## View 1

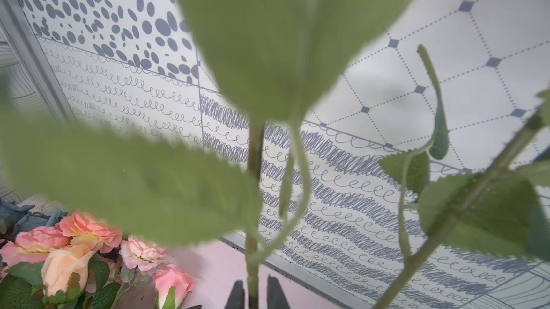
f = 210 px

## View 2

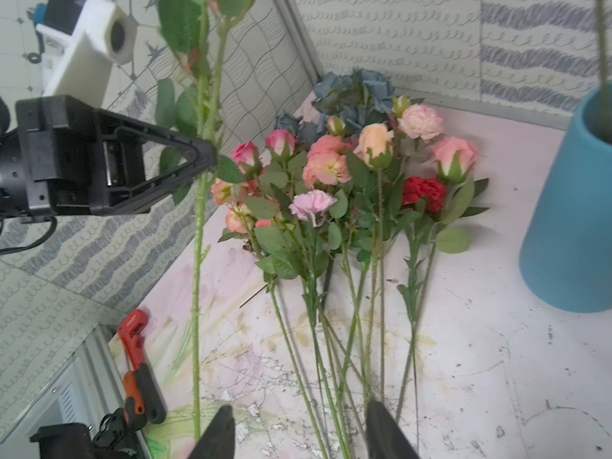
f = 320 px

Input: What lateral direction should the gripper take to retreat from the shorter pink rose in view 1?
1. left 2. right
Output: 2.
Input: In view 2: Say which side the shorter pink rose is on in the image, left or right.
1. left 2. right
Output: 2.
